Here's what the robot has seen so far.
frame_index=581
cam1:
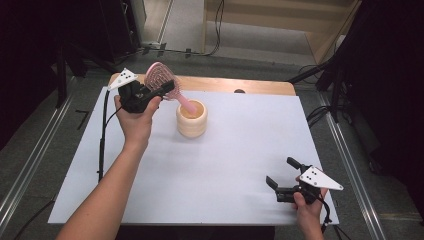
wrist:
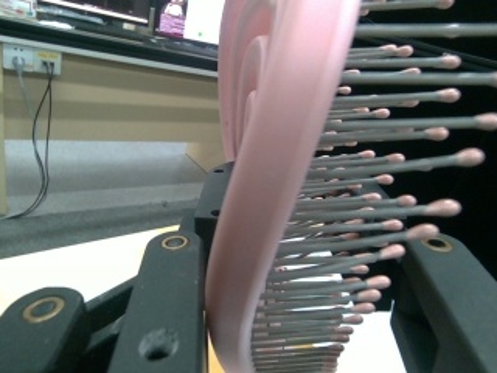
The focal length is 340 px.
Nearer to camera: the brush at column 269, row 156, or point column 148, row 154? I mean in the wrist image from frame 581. the brush at column 269, row 156
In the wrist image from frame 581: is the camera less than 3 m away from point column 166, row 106 yes
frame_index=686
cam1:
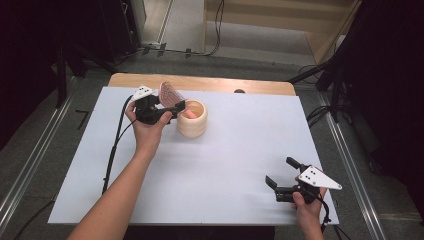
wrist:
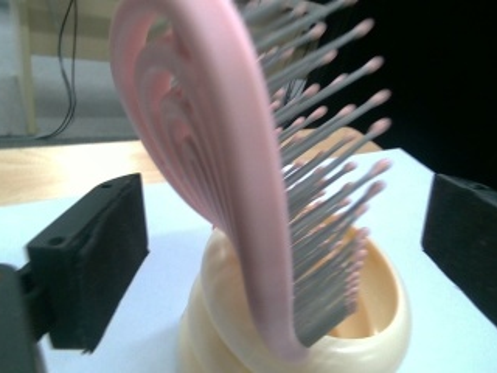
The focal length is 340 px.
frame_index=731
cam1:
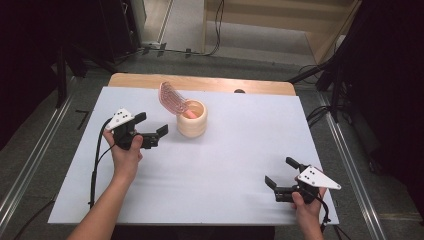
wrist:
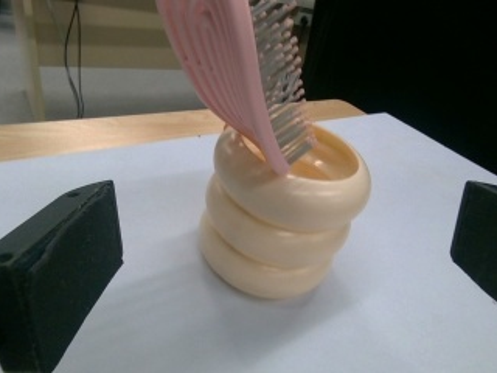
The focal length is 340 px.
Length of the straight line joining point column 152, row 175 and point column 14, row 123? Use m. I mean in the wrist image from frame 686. 1.37 m
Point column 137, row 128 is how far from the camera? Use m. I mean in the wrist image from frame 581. 1.53 m
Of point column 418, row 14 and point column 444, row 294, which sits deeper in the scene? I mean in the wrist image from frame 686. point column 418, row 14
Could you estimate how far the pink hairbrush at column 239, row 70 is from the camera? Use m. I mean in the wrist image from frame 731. 0.13 m
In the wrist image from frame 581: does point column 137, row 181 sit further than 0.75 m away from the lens yes
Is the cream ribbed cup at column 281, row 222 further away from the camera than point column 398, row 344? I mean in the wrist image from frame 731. no
